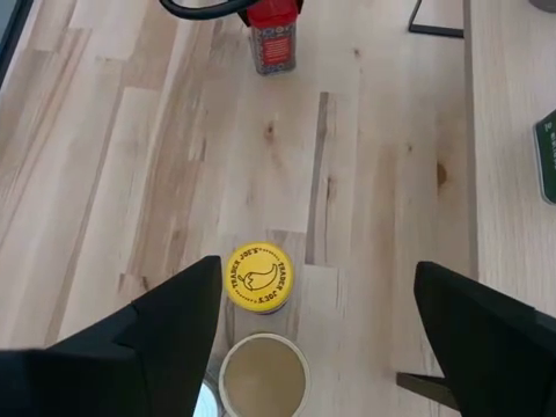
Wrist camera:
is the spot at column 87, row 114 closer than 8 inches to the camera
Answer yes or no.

No

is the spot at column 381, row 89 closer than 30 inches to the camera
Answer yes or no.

Yes

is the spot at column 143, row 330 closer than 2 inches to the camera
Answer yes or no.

No

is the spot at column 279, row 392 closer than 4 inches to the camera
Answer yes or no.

No

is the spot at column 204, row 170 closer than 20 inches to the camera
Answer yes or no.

Yes

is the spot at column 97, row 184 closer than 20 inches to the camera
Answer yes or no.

Yes

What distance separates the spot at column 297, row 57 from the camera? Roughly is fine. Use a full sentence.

The photo places the spot at column 297, row 57 at a depth of 17 inches.

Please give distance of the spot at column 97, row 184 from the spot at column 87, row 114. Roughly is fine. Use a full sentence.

Between the spot at column 97, row 184 and the spot at column 87, row 114, the distance is 3 inches.

